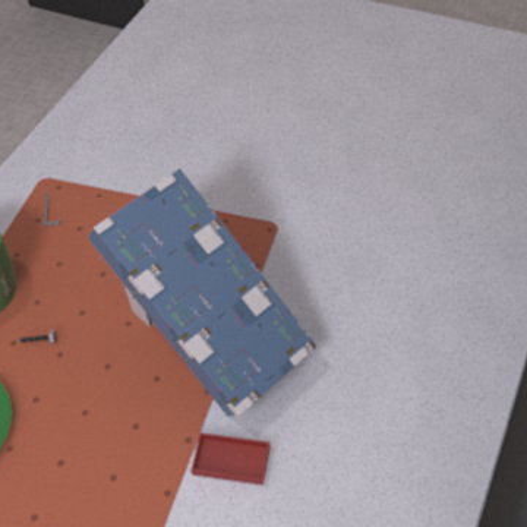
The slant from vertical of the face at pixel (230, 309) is 56 degrees.
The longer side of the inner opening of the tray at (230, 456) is 6.5 centimetres.
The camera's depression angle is 52 degrees.
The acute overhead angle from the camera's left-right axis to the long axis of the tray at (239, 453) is 10 degrees.
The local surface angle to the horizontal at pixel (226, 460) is 0 degrees.
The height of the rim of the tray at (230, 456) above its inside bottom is 0.8 centimetres.
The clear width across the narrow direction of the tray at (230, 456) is 3.6 centimetres.
